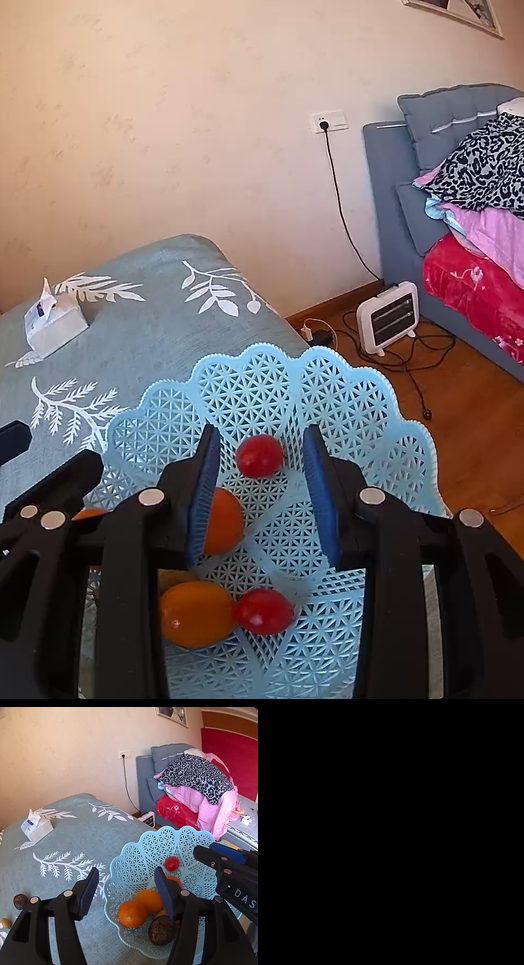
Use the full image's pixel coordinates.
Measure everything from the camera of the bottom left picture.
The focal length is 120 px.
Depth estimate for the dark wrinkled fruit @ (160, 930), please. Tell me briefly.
The estimated depth of the dark wrinkled fruit @ (160, 930) from the camera is 107 mm.
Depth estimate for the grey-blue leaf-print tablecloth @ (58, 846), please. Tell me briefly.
The estimated depth of the grey-blue leaf-print tablecloth @ (58, 846) from the camera is 300 mm.
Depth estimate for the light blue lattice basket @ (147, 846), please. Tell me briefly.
The estimated depth of the light blue lattice basket @ (147, 846) from the camera is 228 mm.
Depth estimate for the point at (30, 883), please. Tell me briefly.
The estimated depth of the point at (30, 883) from the camera is 203 mm.
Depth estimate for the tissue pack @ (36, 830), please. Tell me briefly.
The estimated depth of the tissue pack @ (36, 830) from the camera is 304 mm.
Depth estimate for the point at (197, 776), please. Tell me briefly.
The estimated depth of the point at (197, 776) from the camera is 966 mm.
